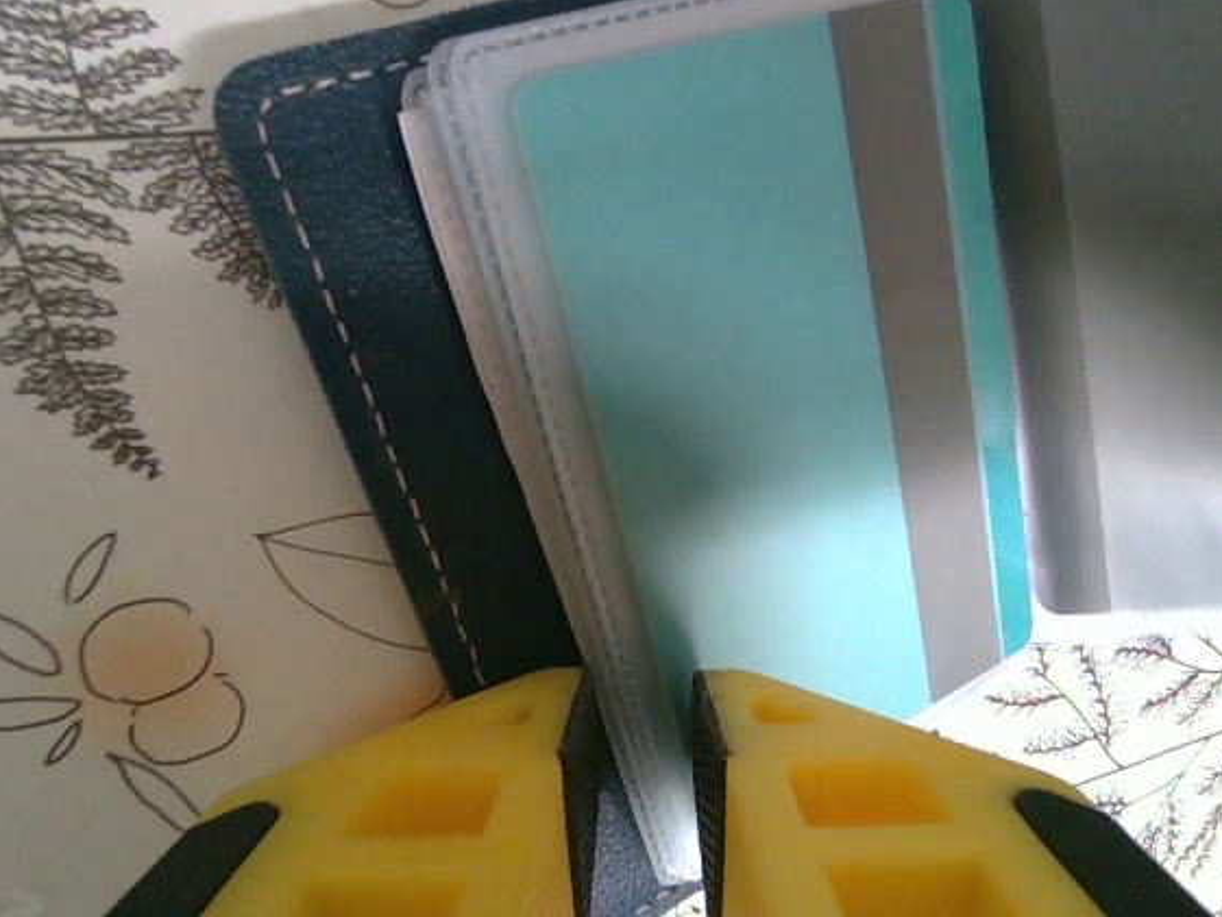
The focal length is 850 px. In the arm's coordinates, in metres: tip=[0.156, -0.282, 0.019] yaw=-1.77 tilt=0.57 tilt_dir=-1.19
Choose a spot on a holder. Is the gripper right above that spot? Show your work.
Holder: at (351, 329)
Spot straight below the gripper: (646, 706)
Gap right in the picture: about -0.028 m
Gap up in the picture: about 0.042 m
Picture right, in the arm's axes = (cos(yaw), sin(yaw)) = (cos(-1.77), sin(-1.77)) = (-0.198, -0.980)
Picture up, in the arm's axes = (-sin(yaw), cos(yaw)) = (0.980, -0.198)
Move = gap right * picture right + gap up * picture up = -0.028 * (-0.198, -0.980) + 0.042 * (0.980, -0.198) = (0.047, 0.019) m
Target = tip + move = (0.156, -0.282) + (0.047, 0.019) = (0.203, -0.263) m
Distance to move = sqrt(0.047^2 + 0.019^2) = 0.051 m
Lined up (within 0.02 m)? 0.051 >= 0.02, so no
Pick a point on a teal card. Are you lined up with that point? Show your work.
Teal card: at (732, 373)
Spot straight below the gripper: (646, 706)
Gap right in the picture: about 0.008 m
Gap up in the picture: about 0.036 m
Picture right, in the arm's axes = (cos(yaw), sin(yaw)) = (cos(-1.77), sin(-1.77)) = (-0.198, -0.980)
Picture up, in the arm's axes = (-sin(yaw), cos(yaw)) = (0.980, -0.198)
Move = gap right * picture right + gap up * picture up = 0.008 * (-0.198, -0.980) + 0.036 * (0.980, -0.198) = (0.034, -0.015) m
Target = tip + move = (0.156, -0.282) + (0.034, -0.015) = (0.190, -0.297) m
Distance to move = sqrt(0.034^2 + (-0.015)^2) = 0.037 m
Lined up (within 0.02 m)? 0.037 >= 0.02, so no
